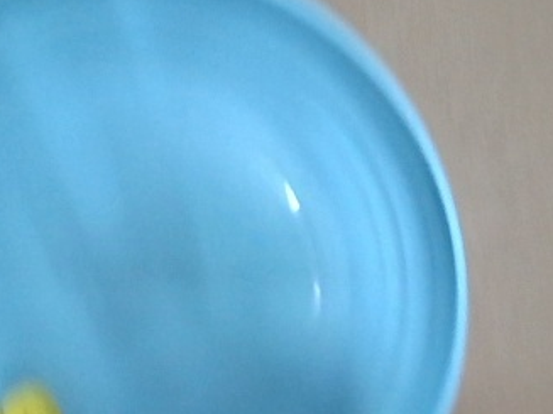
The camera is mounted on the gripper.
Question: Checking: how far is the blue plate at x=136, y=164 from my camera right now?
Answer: 7.9 in

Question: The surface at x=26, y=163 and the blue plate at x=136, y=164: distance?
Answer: 1.4 in

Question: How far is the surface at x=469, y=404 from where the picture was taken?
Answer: 8.1 in

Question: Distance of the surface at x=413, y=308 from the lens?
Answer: 7.6 in

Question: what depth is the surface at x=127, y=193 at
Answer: 8.0 in

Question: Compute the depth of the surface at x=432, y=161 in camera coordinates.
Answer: 7.2 in

